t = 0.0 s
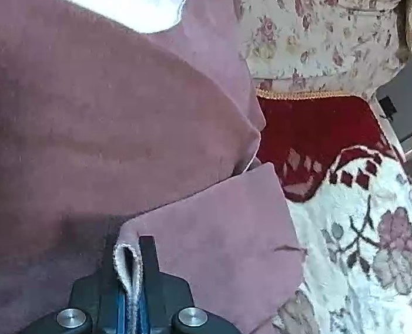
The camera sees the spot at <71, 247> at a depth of 0.12 m.
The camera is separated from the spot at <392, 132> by 0.87 m.
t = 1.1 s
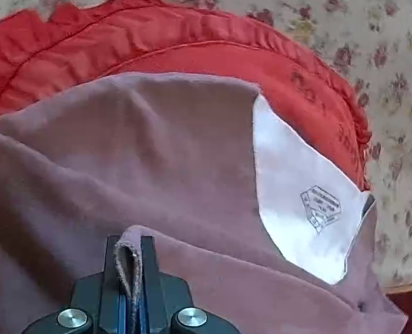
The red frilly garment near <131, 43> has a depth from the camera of 0.20 m.
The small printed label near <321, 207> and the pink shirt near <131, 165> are 0.16 m apart.
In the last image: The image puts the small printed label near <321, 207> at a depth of 0.27 m.
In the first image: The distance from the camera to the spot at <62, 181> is 0.11 m.
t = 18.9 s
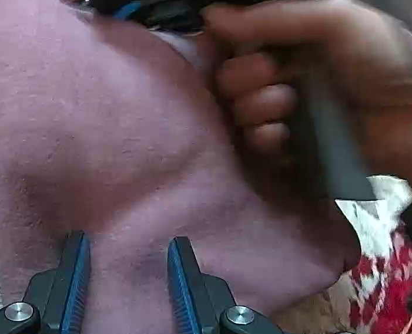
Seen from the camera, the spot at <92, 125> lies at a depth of 0.13 m.
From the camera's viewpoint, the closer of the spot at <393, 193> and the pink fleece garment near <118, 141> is the pink fleece garment near <118, 141>.
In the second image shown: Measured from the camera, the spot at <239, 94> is 0.21 m away.
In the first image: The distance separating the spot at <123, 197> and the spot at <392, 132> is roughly 0.90 m.
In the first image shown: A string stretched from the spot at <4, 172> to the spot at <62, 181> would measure 0.02 m.
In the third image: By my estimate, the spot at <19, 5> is 0.15 m from the camera.
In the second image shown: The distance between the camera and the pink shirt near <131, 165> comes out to 0.18 m.
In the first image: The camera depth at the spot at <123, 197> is 0.14 m.
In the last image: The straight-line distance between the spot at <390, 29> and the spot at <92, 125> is 0.15 m.
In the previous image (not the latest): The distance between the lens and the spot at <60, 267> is 0.14 m.
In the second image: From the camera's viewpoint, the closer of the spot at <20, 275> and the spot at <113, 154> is the spot at <20, 275>.
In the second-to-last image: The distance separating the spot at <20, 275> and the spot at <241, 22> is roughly 0.21 m.
